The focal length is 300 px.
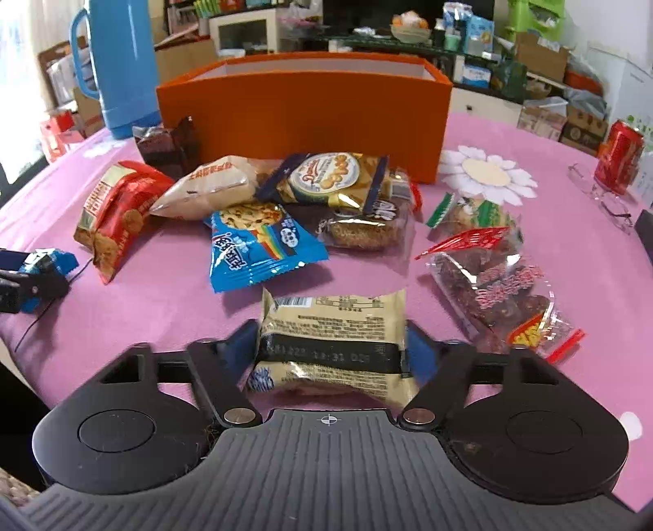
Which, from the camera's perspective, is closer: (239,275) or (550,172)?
(239,275)

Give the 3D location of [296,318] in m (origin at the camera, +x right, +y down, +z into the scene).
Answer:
(-0.018, 0.031, 0.146)

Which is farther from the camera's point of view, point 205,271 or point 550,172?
point 550,172

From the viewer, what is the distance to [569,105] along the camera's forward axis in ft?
3.467

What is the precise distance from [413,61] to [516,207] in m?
0.230

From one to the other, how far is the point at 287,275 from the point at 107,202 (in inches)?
6.54

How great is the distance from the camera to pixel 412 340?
0.116m

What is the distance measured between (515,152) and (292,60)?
340 mm

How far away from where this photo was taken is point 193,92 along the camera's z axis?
0.238m

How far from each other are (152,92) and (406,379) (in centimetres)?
58.1

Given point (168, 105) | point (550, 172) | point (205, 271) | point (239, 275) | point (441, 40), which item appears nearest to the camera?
point (239, 275)

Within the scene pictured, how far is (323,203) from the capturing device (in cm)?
20.2

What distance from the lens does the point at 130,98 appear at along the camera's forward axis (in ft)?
1.285

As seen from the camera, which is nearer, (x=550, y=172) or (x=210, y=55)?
(x=550, y=172)

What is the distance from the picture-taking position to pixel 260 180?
229 mm

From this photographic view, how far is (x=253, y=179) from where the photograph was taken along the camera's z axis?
0.202 m

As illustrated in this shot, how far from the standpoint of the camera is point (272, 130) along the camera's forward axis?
0.260 meters

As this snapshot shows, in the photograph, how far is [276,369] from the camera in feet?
0.401

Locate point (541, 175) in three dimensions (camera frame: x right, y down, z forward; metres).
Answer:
(0.273, -0.106, 0.319)

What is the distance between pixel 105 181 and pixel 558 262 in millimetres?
398

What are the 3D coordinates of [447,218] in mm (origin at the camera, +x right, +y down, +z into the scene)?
(89, -29, 223)

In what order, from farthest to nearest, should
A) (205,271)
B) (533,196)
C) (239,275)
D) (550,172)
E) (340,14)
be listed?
(340,14) → (550,172) → (533,196) → (205,271) → (239,275)

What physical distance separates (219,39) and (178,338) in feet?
6.676
